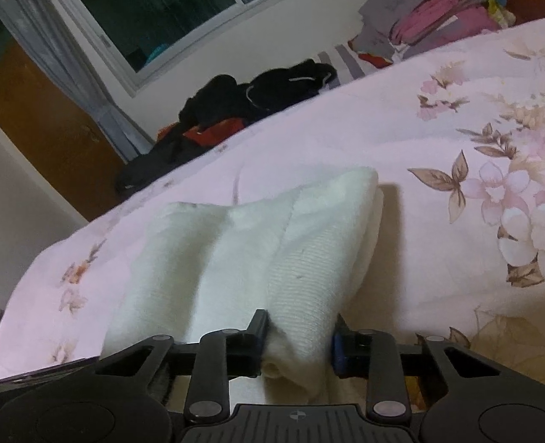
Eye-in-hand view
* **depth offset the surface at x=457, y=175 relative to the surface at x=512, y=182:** 1.3 inches.
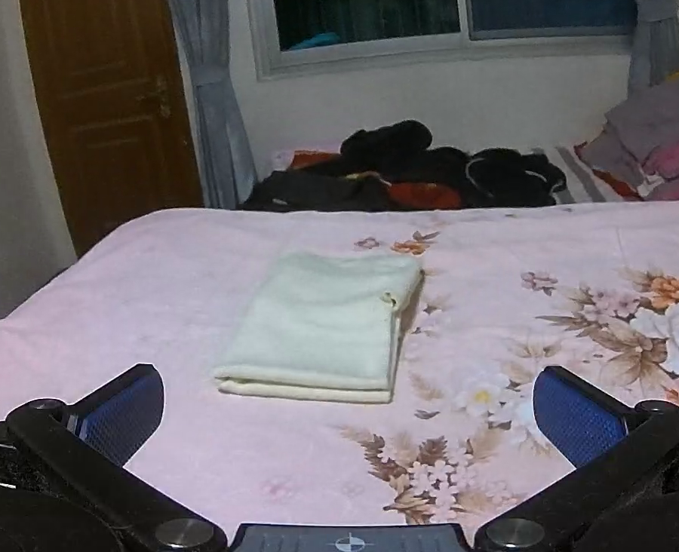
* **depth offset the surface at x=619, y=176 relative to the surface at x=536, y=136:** -19.2 inches.
